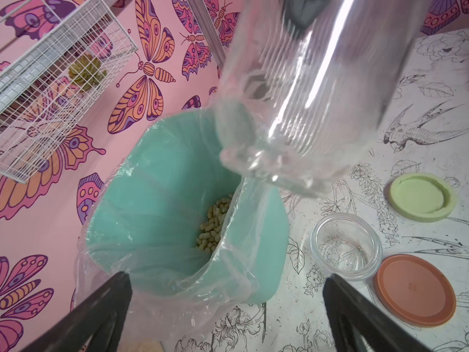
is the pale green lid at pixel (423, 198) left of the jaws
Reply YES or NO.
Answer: NO
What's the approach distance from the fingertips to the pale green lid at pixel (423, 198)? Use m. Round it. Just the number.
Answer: 0.21
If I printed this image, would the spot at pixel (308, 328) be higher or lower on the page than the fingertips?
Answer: lower
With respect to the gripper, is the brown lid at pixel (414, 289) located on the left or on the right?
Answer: right
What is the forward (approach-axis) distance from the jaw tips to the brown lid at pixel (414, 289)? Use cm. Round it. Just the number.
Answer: 11
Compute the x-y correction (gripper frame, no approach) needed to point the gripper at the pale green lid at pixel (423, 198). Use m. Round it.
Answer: right by 0.32; down by 0.09
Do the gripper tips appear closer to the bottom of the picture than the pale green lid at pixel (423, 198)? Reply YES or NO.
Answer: YES
